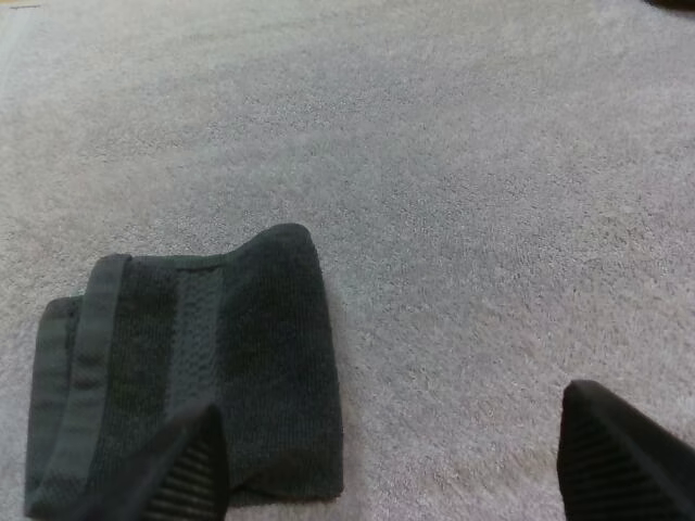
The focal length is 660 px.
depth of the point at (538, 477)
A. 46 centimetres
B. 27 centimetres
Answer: B
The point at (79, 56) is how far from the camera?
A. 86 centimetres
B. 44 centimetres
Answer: B
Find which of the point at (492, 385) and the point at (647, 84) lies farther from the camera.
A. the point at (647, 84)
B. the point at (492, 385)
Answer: A
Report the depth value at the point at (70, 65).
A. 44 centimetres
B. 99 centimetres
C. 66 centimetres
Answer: A
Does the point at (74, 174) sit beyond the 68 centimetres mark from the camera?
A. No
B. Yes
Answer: A
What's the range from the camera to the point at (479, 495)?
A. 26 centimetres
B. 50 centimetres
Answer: A
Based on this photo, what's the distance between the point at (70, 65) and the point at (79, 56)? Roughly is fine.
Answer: 1 centimetre.
